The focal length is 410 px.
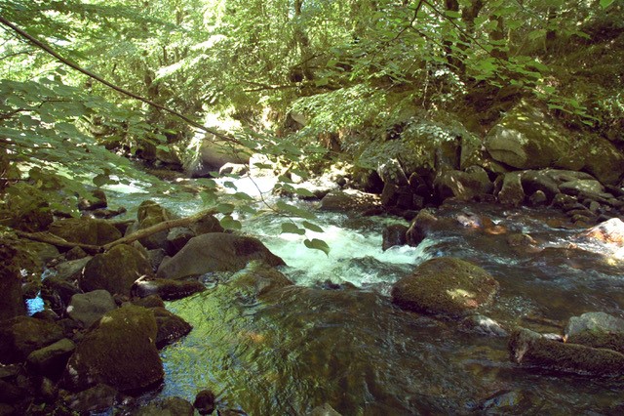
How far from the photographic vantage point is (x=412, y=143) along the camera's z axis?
839cm

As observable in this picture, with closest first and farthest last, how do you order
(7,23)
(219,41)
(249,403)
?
(7,23)
(249,403)
(219,41)

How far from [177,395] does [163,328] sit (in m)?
0.94

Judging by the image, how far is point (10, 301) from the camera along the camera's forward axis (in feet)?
12.2

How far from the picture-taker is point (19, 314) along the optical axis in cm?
377

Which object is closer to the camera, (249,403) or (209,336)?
(249,403)

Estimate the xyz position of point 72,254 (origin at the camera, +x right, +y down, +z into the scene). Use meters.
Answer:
(-3.49, 0.67, 5.93)

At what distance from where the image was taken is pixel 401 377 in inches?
134

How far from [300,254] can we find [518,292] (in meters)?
3.27

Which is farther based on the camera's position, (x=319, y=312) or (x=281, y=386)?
(x=319, y=312)

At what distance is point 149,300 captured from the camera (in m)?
4.38

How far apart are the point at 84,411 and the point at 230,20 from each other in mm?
9875

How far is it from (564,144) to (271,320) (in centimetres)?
875

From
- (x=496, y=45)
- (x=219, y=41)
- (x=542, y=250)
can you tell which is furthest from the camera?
(x=219, y=41)

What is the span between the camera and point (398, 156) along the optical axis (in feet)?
29.3

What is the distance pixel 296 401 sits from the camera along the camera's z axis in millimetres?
3107

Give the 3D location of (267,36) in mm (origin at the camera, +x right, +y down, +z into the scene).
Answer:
(-1181, -4554, 10836)

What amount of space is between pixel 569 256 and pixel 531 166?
13.4ft

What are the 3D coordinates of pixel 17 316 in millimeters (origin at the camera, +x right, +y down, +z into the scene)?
(-2528, 932, 3490)

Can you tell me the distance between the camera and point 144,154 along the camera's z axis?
1756 cm

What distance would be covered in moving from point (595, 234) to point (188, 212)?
7993 millimetres

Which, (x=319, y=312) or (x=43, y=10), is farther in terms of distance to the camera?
(x=319, y=312)

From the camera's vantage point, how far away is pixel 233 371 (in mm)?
3451
